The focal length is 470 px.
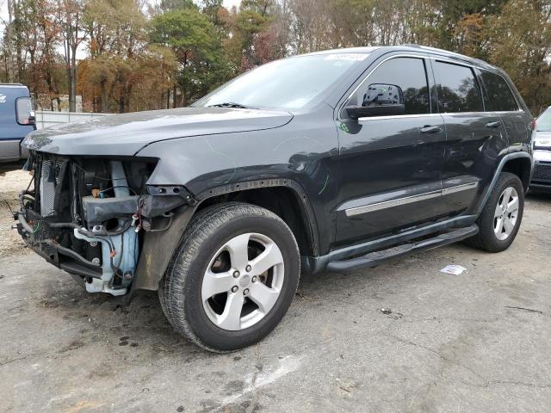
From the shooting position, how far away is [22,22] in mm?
30484

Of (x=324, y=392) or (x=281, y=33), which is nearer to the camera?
(x=324, y=392)

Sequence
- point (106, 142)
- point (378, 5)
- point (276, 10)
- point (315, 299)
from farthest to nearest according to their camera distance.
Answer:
point (276, 10) → point (378, 5) → point (315, 299) → point (106, 142)

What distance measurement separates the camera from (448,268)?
4250 millimetres

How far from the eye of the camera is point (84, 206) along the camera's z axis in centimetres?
237

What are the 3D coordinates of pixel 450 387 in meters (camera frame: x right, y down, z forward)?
(0.91, 0.94, 2.42)

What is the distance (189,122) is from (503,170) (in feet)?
11.4

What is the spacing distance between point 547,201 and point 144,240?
7.57m

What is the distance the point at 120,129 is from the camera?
2.49 meters

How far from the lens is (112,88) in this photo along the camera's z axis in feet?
120

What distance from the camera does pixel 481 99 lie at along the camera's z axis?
14.3 ft

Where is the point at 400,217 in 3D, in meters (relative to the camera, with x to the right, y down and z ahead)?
(0.93, 0.08, 3.46)

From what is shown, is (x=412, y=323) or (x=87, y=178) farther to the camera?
(x=412, y=323)

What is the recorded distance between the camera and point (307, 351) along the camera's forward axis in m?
2.73

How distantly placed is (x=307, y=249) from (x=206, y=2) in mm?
52511

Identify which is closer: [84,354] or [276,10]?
[84,354]

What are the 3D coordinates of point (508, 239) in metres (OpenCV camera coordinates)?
(2.40, 0.34, 4.80)

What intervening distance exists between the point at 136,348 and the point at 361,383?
51.2 inches

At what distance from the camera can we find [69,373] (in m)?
2.47

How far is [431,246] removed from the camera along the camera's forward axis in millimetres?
3779

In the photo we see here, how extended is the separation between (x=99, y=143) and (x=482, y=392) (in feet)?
7.60

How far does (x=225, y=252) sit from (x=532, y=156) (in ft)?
12.4

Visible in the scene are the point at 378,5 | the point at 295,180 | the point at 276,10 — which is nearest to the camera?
the point at 295,180
